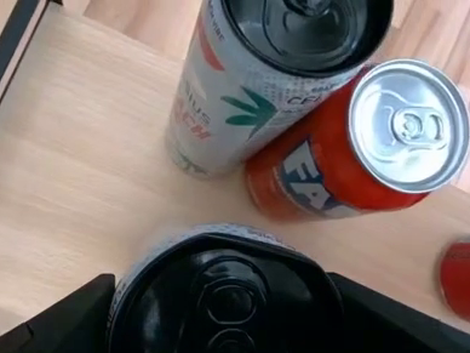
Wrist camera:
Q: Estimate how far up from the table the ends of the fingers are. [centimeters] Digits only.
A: 14.8
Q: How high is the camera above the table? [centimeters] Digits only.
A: 25.6
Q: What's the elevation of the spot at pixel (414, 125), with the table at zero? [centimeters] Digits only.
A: 12.2
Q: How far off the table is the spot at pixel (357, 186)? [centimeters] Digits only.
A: 11.3
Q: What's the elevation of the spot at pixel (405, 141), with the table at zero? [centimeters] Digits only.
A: 12.2
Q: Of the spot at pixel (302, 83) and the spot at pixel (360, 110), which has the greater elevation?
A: spot at pixel (302, 83)
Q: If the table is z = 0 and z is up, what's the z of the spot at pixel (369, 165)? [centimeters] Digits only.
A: 12.1
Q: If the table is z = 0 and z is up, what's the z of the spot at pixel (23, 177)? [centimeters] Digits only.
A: 0.0
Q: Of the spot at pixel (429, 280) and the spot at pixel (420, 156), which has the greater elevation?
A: spot at pixel (420, 156)
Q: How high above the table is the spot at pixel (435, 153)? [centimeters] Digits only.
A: 12.1
